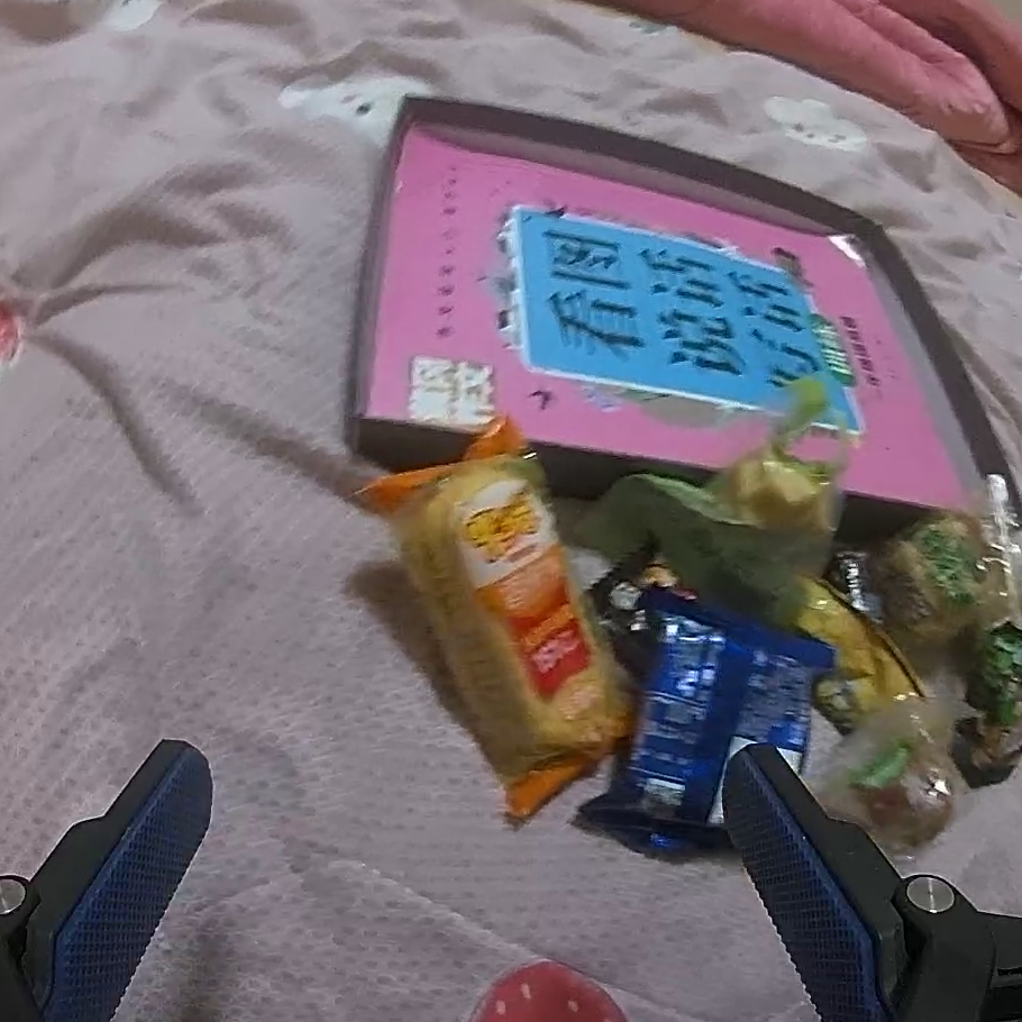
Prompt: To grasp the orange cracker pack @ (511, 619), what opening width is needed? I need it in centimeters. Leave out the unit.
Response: 4.3

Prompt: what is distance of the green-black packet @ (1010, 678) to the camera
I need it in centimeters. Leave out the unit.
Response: 19.3

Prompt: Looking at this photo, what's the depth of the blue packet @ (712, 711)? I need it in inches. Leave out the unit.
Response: 7.0

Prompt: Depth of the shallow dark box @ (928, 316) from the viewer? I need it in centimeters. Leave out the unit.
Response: 31.6

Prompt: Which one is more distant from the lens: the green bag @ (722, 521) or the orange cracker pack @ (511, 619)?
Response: green bag

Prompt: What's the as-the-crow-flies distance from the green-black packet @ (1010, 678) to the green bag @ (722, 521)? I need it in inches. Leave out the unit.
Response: 5.2

